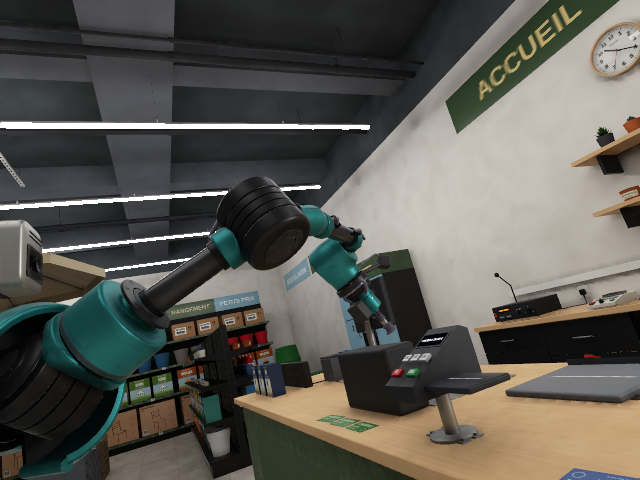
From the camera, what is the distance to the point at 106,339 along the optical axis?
0.390 meters

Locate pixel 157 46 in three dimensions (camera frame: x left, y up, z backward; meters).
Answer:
(1.261, 1.502, -2.955)

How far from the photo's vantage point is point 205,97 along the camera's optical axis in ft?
13.556

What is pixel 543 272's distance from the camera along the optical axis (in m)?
2.967

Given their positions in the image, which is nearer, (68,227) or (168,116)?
(168,116)

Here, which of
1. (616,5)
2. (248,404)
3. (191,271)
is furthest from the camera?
(616,5)

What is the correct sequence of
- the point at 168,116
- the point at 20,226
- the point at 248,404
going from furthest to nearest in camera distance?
1. the point at 168,116
2. the point at 248,404
3. the point at 20,226

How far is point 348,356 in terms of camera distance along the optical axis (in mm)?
1158

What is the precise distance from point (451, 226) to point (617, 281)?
150.7cm

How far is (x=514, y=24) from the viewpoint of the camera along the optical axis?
2944mm

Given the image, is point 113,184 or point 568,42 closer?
point 568,42

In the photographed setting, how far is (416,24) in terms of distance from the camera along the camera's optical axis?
382.4cm

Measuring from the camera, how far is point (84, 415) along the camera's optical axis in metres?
0.416

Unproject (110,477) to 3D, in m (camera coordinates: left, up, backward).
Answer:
(2.761, -3.130, -5.017)

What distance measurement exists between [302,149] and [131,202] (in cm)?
257.9

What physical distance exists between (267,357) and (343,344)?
7.590 feet

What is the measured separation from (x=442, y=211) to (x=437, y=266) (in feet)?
1.959

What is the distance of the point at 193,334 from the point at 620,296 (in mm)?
7092

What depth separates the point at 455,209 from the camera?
372.7 cm

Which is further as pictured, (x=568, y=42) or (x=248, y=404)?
(x=568, y=42)

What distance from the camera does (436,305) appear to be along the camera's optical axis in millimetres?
4145

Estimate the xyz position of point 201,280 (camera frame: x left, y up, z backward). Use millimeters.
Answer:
(141, -48, -453)

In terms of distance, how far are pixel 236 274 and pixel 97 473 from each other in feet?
15.672
